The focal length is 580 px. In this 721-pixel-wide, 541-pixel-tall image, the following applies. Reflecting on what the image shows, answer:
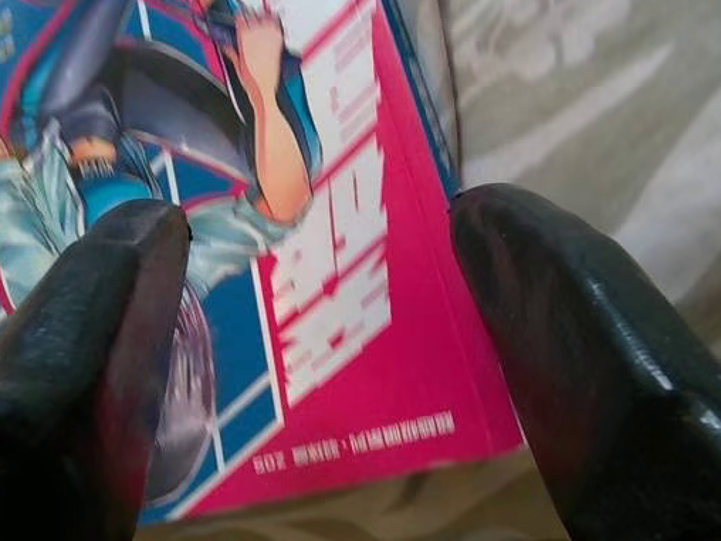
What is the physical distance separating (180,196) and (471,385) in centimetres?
8.7

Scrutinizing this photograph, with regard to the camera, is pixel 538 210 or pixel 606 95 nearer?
pixel 538 210

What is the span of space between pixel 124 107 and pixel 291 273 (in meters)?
0.08

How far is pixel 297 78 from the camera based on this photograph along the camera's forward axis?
0.14 meters

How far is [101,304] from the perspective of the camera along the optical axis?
0.201ft

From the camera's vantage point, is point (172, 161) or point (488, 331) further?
point (172, 161)

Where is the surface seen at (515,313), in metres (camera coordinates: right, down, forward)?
(0.023, 0.006, 0.088)

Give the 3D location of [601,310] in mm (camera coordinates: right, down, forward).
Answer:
(26, 4, 64)

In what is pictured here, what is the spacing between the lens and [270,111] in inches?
5.55

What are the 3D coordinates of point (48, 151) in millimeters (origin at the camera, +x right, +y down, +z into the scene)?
(-97, -37, 168)

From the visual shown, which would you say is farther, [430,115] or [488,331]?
[430,115]

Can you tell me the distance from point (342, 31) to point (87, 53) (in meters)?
0.09

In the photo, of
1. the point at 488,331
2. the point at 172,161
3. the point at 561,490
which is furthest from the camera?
the point at 172,161

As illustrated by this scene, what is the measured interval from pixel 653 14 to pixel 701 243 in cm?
4.7

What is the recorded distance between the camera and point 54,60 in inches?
6.92

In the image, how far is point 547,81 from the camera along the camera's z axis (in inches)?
4.80

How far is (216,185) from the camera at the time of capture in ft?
0.47

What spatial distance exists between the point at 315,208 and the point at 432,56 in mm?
45

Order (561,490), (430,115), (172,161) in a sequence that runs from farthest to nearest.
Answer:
(172,161) > (430,115) > (561,490)

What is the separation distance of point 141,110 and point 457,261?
102 millimetres

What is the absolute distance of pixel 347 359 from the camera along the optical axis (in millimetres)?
123

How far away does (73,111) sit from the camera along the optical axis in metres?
0.17

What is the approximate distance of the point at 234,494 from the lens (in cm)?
12.8
